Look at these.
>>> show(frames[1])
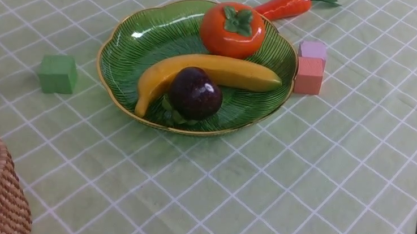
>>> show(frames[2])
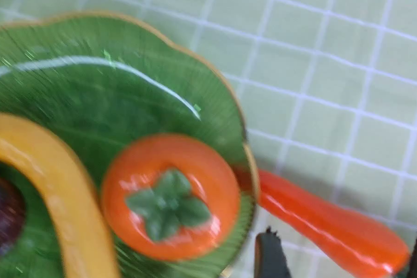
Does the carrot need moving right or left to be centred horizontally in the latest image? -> left
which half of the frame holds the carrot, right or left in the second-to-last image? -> right
